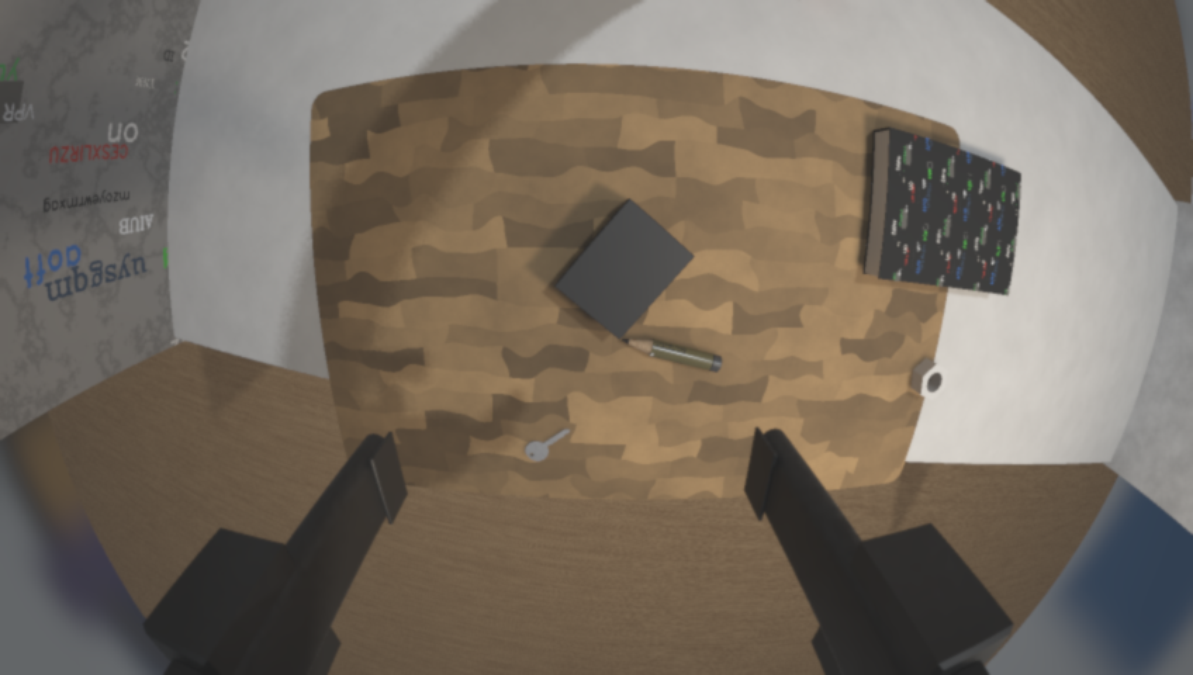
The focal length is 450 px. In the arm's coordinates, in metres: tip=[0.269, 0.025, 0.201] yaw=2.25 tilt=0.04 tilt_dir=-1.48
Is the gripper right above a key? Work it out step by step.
Key: pixel (542, 446)
Where the gripper would land: (591, 291)
Error right in the picture ≈ -0.051 m
Error up in the picture ≈ -0.162 m
Picture right, in the arm's axes = (cos(yaw), sin(yaw)) = (cos(2.25), sin(2.25)) = (-0.628, 0.778)
Picture up, in the arm's axes = (-sin(yaw), cos(yaw)) = (-0.778, -0.628)
Move = error right × picture right + error up × picture up = -0.051 × (-0.628, 0.778) + (-0.162) × (-0.778, -0.628) = (0.158, 0.062) m
Goal = tip + move = (0.269, 0.025) + (0.158, 0.062) = (0.427, 0.087) m
Distance to move = √(0.158² + 0.062²) = 0.170 m
Lined up (within 0.02 m)? 0.170 ≥ 0.02, so no
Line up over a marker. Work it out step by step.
Marker: pixel (677, 353)
Where the gripper would land: (591, 291)
Error right in the picture ≈ 0.075 m
Error up in the picture ≈ -0.060 m
Picture right, in the arm's axes = (cos(yaw), sin(yaw)) = (cos(2.25), sin(2.25)) = (-0.628, 0.778)
Picture up, in the arm's axes = (-sin(yaw), cos(yaw)) = (-0.778, -0.628)
Move = error right × picture right + error up × picture up = 0.075 × (-0.628, 0.778) + (-0.060) × (-0.778, -0.628) = (0.000, 0.096) m
Goal = tip + move = (0.269, 0.025) + (0.000, 0.096) = (0.269, 0.121) m
Distance to move = √(0.000² + 0.096²) = 0.096 m
Lined up already (within 0.02 m)? 0.096 ≥ 0.02, so no
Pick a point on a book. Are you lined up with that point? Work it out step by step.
Book: pixel (940, 215)
Where the gripper would land: (591, 291)
Error right in the picture ≈ 0.338 m
Error up in the picture ≈ 0.083 m
Picture right, in the arm's axes = (cos(yaw), sin(yaw)) = (cos(2.25), sin(2.25)) = (-0.628, 0.778)
Picture up, in the arm's axes = (-sin(yaw), cos(yaw)) = (-0.778, -0.628)
Move = error right × picture right + error up × picture up = 0.338 × (-0.628, 0.778) + 0.083 × (-0.778, -0.628) = (-0.277, 0.211) m
Goal = tip + move = (0.269, 0.025) + (-0.277, 0.211) = (-0.008, 0.236) m
Distance to move = √((-0.277)² + 0.211²) = 0.348 m
Lined up (within 0.02 m)? 0.348 ≥ 0.02, so no
